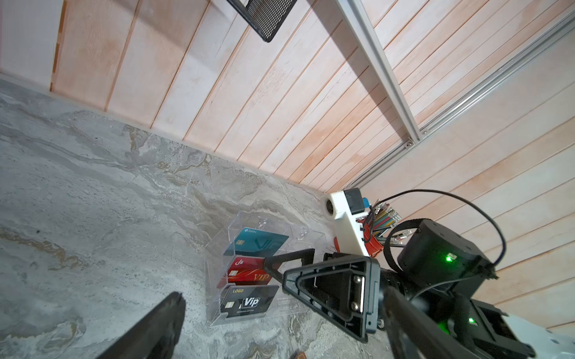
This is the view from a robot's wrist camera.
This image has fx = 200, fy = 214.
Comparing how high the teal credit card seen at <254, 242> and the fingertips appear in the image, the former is higher.
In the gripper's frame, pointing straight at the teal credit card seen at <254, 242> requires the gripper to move down.
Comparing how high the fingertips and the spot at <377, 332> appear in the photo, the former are higher.
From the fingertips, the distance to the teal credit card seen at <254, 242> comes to 19.6 cm.
